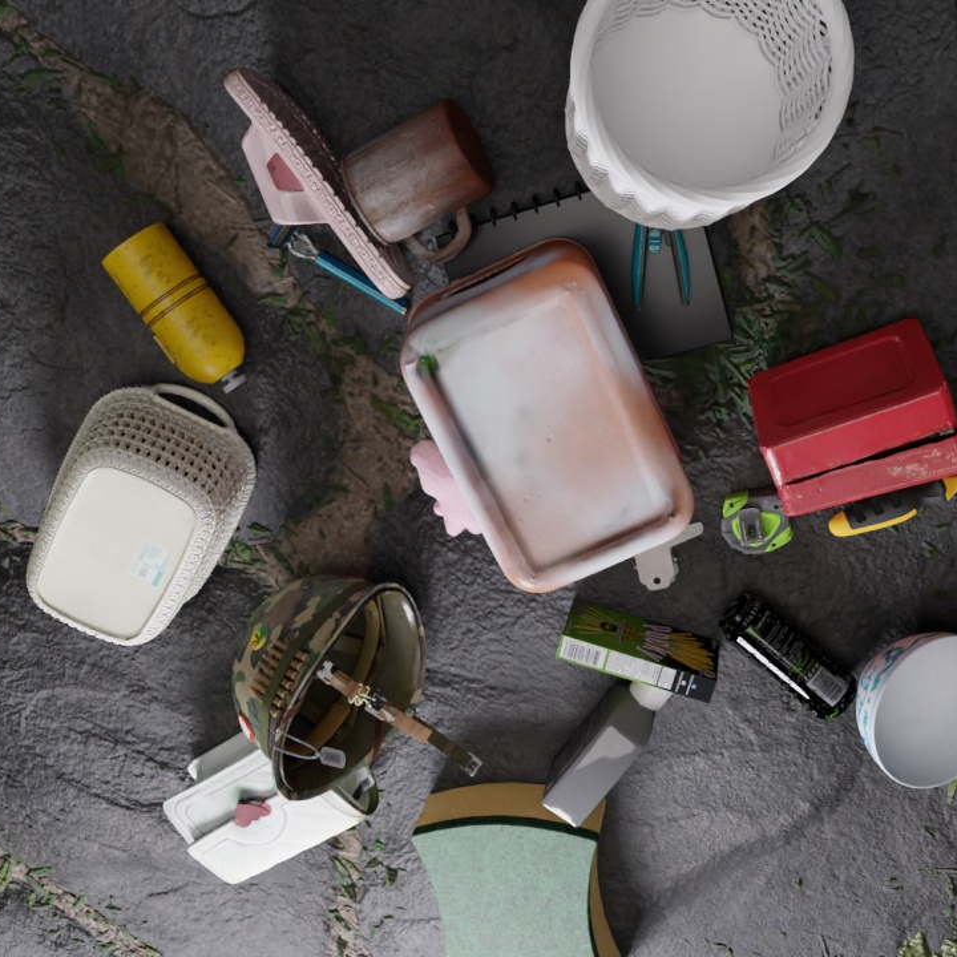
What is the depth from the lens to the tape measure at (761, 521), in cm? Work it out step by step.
Edges: (720, 522), (790, 523)
Actual size parallel to the image plane ≈ 6.4 cm
Size in pixels = √((790 - 720)² + (523 - 522)²) = 70 px
Focal length ≈ 1220 px
Depth = focal length × actual size / size in pixels = 1220 × 6.4 / 70 = 111.5 cm
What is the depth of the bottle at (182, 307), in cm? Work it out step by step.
Edges: (128, 237), (235, 388)
Actual size parallel to the image plane ≈ 17.6 cm
Size in pixels = √((235 - 128)² + (388 - 237)²) = 185 px
Depth = focal length × actual size / size in pixels = 1220 × 17.6 / 185 = 116.1 cm
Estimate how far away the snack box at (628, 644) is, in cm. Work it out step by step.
Edges: (564, 627), (717, 674)
Actual size parallel to the image plane ≈ 15.3 cm
Size in pixels = √((717 - 564)² + (674 - 627)²) = 160 px
Depth = focal length × actual size / size in pixels = 1220 × 15.3 / 160 = 116.7 cm
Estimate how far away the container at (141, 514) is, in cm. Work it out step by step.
Edges: (201, 392), (81, 632)
Actual size parallel to the image plane ≈ 26.6 cm
Size in pixels = √((201 - 81)² + (632 - 392)²) = 268 px
Depth = focal length × actual size / size in pixels = 1220 × 26.6 / 268 = 121.1 cm
